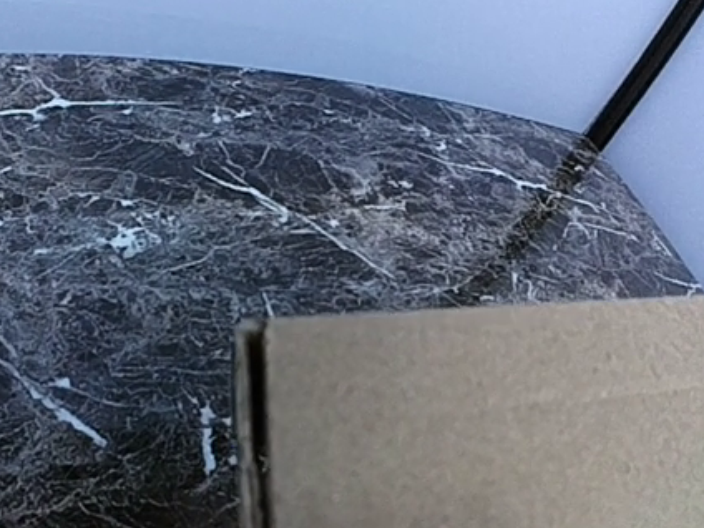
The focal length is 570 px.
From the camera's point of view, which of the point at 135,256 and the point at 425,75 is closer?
the point at 135,256

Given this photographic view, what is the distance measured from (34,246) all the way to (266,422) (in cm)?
31.7

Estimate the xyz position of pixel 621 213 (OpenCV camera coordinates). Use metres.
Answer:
(0.357, -0.070, 0.698)

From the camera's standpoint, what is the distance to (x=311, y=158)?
19.05 inches

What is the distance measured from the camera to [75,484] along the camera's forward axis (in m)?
0.233

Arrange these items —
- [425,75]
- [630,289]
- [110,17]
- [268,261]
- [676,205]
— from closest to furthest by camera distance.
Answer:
[268,261] < [110,17] < [630,289] < [425,75] < [676,205]

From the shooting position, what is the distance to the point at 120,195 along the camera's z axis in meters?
0.368

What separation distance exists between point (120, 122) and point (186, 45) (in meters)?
0.156

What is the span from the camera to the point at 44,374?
0.859ft

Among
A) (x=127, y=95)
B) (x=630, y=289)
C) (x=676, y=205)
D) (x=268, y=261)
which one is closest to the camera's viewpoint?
(x=268, y=261)

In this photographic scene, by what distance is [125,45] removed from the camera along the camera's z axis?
1.650 ft

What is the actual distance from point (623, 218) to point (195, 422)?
617 mm

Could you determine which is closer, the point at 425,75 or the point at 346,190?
the point at 346,190

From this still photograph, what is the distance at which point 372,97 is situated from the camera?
612 mm

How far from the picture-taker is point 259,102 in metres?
0.517

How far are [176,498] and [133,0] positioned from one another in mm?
448

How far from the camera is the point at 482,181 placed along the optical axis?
583mm

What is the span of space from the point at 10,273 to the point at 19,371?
2.70 inches

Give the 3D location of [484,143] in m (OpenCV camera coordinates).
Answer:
(0.155, -0.140, 0.647)

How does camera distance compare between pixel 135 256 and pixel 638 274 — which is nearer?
pixel 135 256

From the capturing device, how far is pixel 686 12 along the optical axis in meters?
0.717

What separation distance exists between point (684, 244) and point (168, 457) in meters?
0.797

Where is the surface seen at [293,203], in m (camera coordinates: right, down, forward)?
(-0.045, -0.046, 0.434)
